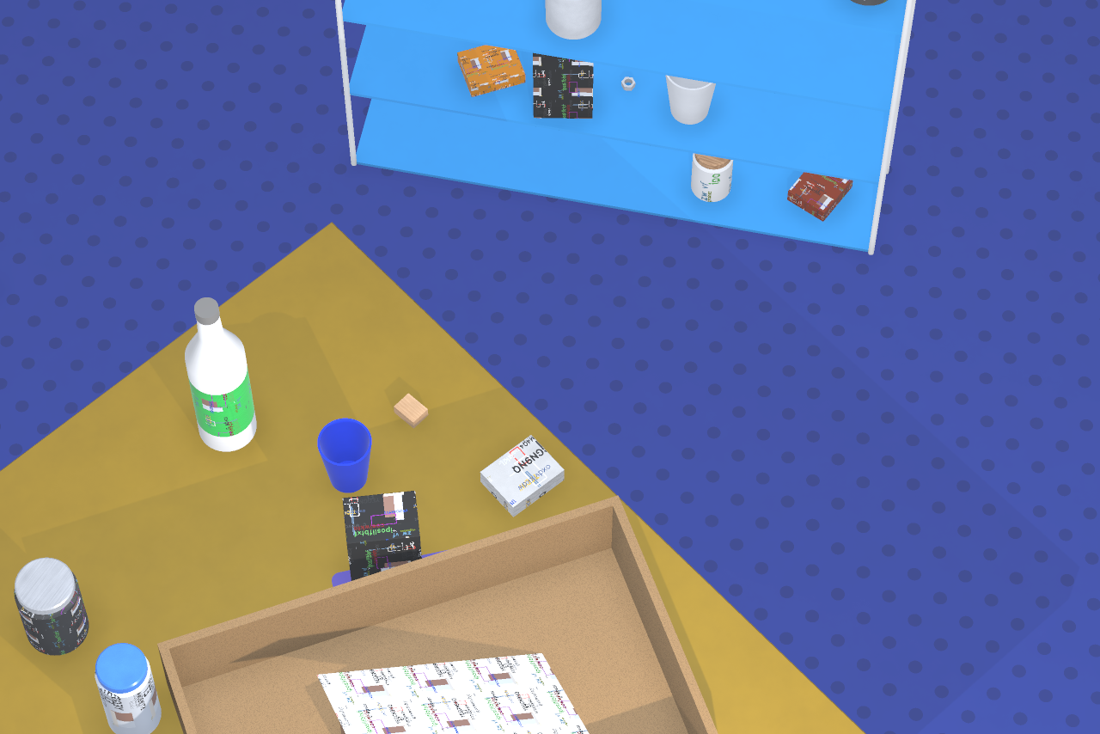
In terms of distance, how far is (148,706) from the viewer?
400.7 cm

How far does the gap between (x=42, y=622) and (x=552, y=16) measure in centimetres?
142.0

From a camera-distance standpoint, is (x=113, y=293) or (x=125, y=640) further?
(x=113, y=293)

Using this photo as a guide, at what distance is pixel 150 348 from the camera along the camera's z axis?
520.9cm

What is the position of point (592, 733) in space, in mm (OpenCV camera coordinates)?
(53, 454, 4067)

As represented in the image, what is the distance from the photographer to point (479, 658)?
4.118 meters

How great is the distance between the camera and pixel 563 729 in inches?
157.13

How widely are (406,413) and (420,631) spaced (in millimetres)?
308

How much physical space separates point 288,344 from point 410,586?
1.438 ft

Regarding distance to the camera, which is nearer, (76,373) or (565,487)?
(565,487)

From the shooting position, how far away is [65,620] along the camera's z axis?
13.286 feet

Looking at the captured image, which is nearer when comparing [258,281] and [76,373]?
[258,281]

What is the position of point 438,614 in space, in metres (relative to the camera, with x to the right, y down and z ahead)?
(-0.141, 0.312, 4.149)

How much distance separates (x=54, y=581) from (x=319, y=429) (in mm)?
439

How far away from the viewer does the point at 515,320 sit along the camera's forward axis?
17.172 ft

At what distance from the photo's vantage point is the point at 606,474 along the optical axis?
5.095m

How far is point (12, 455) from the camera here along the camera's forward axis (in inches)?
201.34
